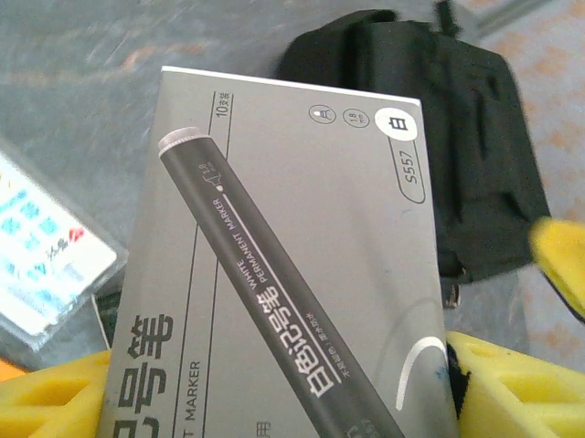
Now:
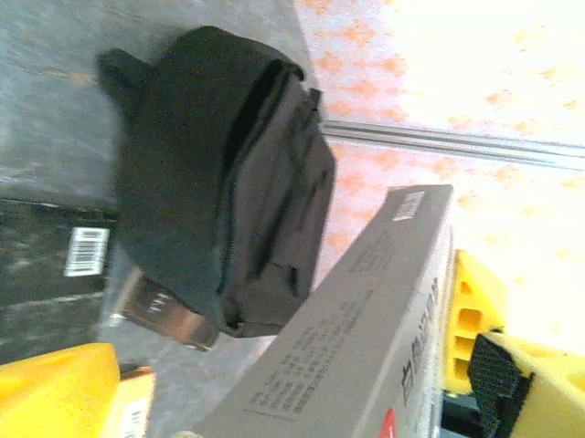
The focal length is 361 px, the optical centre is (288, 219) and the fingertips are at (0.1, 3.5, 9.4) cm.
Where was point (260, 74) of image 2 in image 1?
[342, 47]
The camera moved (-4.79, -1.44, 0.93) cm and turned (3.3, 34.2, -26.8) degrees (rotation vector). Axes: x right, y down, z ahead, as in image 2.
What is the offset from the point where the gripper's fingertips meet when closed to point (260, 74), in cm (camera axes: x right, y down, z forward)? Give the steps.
Same point in image 1: (342, 47)
Lens distortion: small
Without the rotation = (342, 47) rotated by (-3.3, -34.2, 26.8) degrees = (197, 59)
Shift in x = 197 - 260 = -63 px
Pixels from centre = 197 - 288 = -91 px
Depth = (focal length * move right - pixels from centre * move ahead) / shift = (361 * (-4.79) - (-91) * 0.93) / (-63) = (-1729.19 - (-84.63)) / (-63) = -1644.56 / (-63) = 26.1 cm
Right of the camera ≈ -2.0 cm
Down from the camera ≈ -10.7 cm
Offset = (right, down, depth) - fingertips = (-2.0, -10.7, 26.1) - (0.1, 3.5, 9.4) = (-2.1, -14.2, 16.7) cm
Would the fingertips close on that exact spot? no
